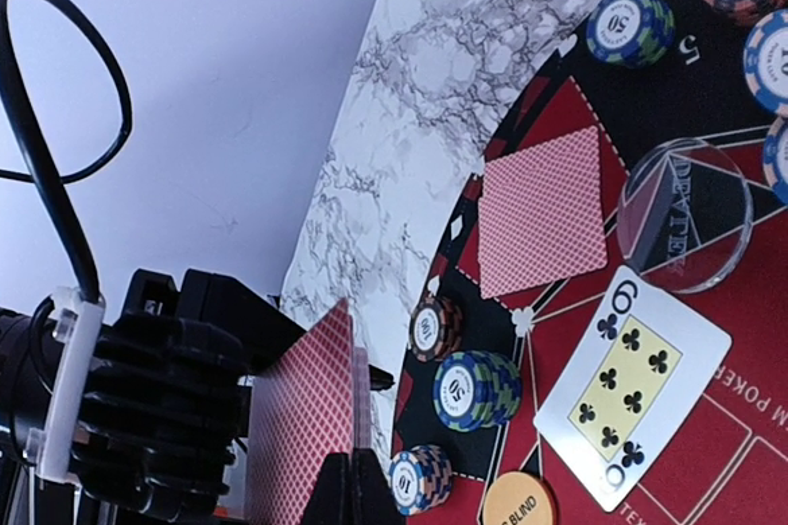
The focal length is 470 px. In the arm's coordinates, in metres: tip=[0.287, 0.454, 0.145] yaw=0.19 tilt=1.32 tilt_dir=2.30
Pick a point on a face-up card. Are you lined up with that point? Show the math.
Face-up card: at (643, 365)
Going straight down, the gripper lands at: (351, 470)
Error right in the image ≈ 0.003 m
Error up in the image ≈ 0.030 m
Image right, in the arm's axes = (cos(yaw), sin(yaw)) = (cos(0.19), sin(0.19)) = (0.982, 0.189)
Image up, in the arm's axes = (-sin(yaw), cos(yaw)) = (-0.189, 0.982)
Move = error right * image right + error up * image up = 0.003 * (0.982, 0.189) + 0.030 * (-0.189, 0.982) = (-0.003, 0.030) m
Target = tip + move = (0.287, 0.454) + (-0.003, 0.030) = (0.284, 0.484) m
Distance to move = sqrt((-0.003)^2 + 0.030^2) = 0.030 m
Lined up (within 0.02 m)? 0.030 >= 0.02, so no
